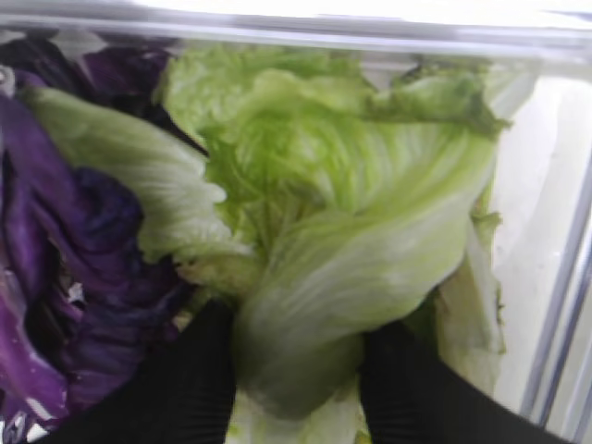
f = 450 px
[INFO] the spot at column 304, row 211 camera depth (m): 0.098
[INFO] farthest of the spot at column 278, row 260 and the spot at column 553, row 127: spot at column 553, row 127
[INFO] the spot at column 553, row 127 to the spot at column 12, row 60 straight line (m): 0.143
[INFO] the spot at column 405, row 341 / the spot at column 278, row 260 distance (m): 0.031
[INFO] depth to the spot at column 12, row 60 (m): 0.114
